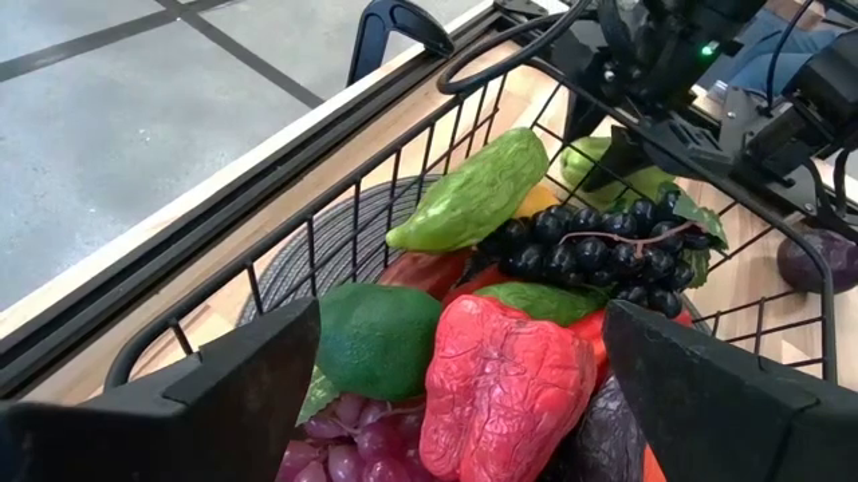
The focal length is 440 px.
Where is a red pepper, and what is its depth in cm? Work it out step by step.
Location: (426, 272)
Endpoints: (381, 277), (461, 273)
Apparent size = √((461 - 381)² + (277 - 273)²) = 80 px
True size ≈ 4.8 cm
Distance = focal length × true size / apparent size = 440 × 4.8 / 80 = 26.4 cm
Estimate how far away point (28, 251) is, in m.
1.035
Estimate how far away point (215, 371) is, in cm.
6.6
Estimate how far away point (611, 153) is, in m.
0.292
